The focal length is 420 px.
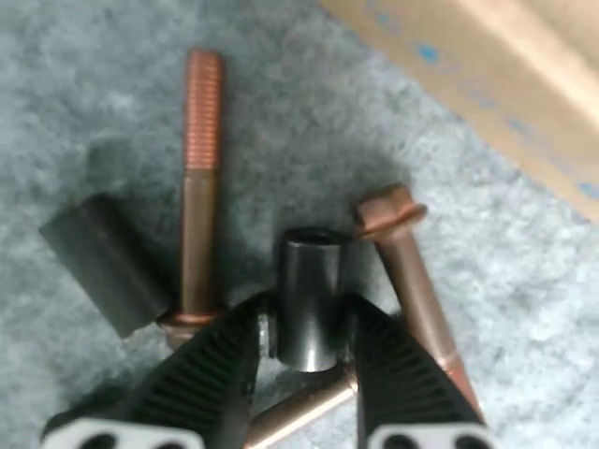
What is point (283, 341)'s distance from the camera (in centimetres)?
10.8

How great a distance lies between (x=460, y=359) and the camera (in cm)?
11.4

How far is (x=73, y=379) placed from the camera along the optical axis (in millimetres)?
125

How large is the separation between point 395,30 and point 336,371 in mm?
90

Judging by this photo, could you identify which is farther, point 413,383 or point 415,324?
point 415,324

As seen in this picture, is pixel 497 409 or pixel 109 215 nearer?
pixel 109 215

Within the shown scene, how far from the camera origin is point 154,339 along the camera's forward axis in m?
0.121

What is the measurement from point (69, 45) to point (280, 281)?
78mm

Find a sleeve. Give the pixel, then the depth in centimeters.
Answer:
[311, 298], 10.2 centimeters

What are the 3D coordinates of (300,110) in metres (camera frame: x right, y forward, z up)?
(-0.003, 0.108, 0.029)

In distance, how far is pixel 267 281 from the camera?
0.388 ft

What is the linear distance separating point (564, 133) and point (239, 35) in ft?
0.246

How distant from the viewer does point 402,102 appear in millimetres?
107

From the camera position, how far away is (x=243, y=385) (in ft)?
0.311

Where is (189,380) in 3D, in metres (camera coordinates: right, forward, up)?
(-0.024, 0.085, -0.031)

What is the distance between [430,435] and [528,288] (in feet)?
0.211

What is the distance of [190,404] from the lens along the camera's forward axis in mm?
80
